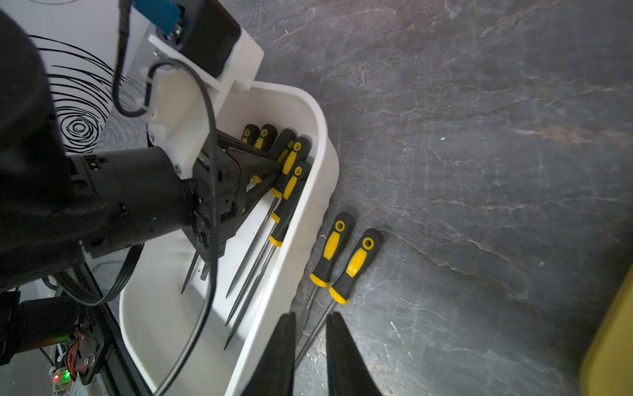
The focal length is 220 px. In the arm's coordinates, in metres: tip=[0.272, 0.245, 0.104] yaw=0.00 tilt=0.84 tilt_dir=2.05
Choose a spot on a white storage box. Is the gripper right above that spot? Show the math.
White storage box: at (159, 314)
Going straight down, the gripper lands at: (365, 294)
Error right in the image ~ -0.192 m
Error up in the image ~ -0.026 m
Image right, in the arm's axes = (cos(yaw), sin(yaw)) = (cos(0.00), sin(0.00)) = (1.000, 0.000)
Image up, in the arm's axes = (-sin(yaw), cos(yaw)) = (0.000, 1.000)
Move = error right * image right + error up * image up = -0.192 * (1.000, 0.000) + (-0.026) * (0.000, 1.000) = (-0.192, -0.026) m
Target = tip + move = (0.272, 0.245) + (-0.192, -0.026) = (0.080, 0.219) m
Distance to move = sqrt((-0.192)**2 + (-0.026)**2) = 0.194 m
Lined up (within 0.02 m)? 0.194 >= 0.02, so no
